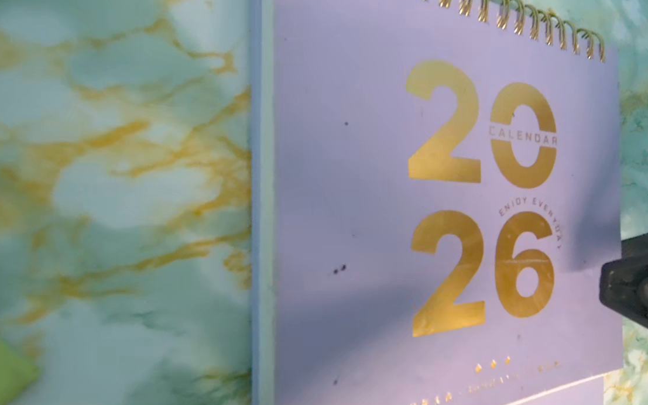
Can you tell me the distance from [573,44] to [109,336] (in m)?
0.185

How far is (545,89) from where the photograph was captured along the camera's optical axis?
0.142 m

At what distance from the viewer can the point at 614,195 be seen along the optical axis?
155mm

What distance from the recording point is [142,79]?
10.9 centimetres

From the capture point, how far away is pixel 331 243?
0.111 m

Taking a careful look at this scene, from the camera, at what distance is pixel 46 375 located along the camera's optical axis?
9.9 cm

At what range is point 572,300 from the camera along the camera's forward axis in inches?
5.56

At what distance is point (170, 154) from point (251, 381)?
59mm

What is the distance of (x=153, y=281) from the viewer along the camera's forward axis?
106 millimetres

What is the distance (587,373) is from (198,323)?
15.1cm

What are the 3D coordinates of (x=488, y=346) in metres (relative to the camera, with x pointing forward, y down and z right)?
(0.126, 0.047, 0.058)

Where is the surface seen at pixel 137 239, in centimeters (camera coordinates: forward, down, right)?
(10.6, 0.9, -4.2)

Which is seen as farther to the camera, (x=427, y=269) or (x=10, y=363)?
(x=427, y=269)

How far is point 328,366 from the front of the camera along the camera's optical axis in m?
0.108

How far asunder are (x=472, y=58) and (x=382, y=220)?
0.063m

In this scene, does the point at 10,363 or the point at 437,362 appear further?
the point at 437,362

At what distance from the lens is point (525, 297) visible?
13.3 cm

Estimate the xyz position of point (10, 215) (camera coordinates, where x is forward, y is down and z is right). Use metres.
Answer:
(0.099, 0.003, -0.063)

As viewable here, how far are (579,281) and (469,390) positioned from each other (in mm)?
67

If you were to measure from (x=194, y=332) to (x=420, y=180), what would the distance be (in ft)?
0.242
